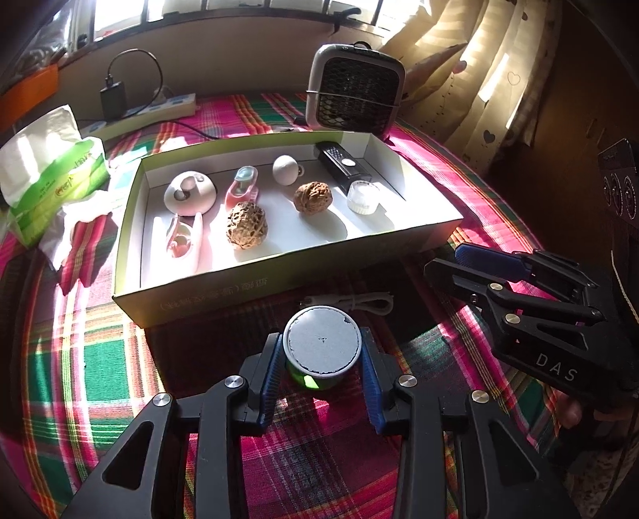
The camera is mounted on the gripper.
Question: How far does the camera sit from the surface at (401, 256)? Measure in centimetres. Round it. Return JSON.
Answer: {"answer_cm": 18}

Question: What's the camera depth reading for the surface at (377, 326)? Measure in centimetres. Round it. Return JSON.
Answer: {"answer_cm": 15}

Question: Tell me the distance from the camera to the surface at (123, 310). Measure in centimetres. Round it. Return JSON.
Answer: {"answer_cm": 9}

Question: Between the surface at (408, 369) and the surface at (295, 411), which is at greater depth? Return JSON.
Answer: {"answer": "surface at (408, 369)"}

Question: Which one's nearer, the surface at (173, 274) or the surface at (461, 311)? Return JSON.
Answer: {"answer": "surface at (173, 274)"}

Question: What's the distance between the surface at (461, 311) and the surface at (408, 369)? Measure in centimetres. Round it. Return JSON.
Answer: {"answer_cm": 7}

